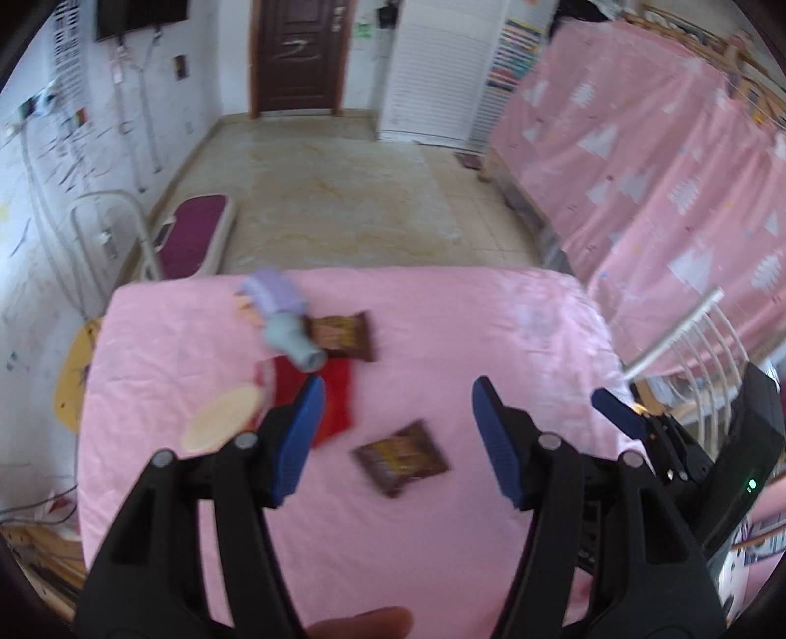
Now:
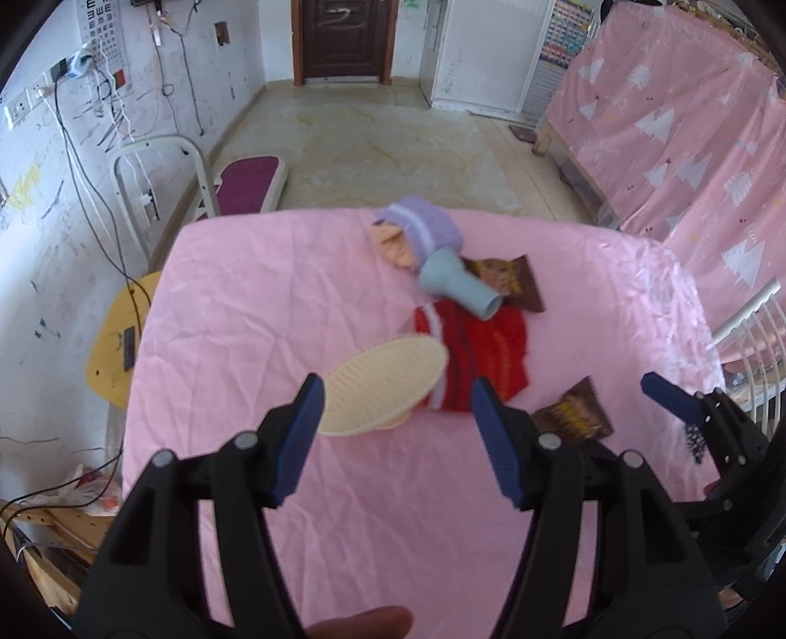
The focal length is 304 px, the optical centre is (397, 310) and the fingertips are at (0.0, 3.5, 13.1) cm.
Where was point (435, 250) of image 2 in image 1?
[275, 315]
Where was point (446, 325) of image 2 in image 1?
[277, 376]
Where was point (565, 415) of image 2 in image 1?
[379, 454]
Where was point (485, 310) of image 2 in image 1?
[306, 364]
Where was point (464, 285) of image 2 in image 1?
[293, 344]
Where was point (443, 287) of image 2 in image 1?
[280, 345]
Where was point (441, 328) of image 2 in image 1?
[273, 379]
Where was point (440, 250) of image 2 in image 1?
[279, 315]
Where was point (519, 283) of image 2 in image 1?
[353, 336]
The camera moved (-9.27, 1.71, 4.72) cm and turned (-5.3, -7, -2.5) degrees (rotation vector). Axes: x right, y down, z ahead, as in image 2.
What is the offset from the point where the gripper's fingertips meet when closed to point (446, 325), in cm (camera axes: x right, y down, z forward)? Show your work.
In image 1: (277, 376)
Lens distortion: too large to triangulate
Estimated depth: about 17.5 cm
Right of the camera = (x - centre x) * depth / focal length = (446 - 397) * 17.5 / 304 = 2.8 cm
Down from the camera = (y - centre y) * depth / focal length = (325 - 310) * 17.5 / 304 = 0.9 cm
From the fingertips = (right, down, depth) - fingertips = (2.8, 0.9, 17.5) - (0.0, 3.5, 13.1) = (2.8, -2.6, 4.4) cm
Between the fingers? no
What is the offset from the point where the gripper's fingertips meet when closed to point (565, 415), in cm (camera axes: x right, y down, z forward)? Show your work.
In image 1: (379, 454)
Lens distortion: too large to triangulate
Estimated depth: about 15.5 cm
Right of the camera: about 10.2 cm
Down from the camera: about 6.3 cm
From the fingertips = (right, down, depth) - fingertips = (10.2, 6.3, 15.5) - (0.0, 3.5, 13.1) = (10.2, 2.8, 2.4) cm
Between the fingers? no
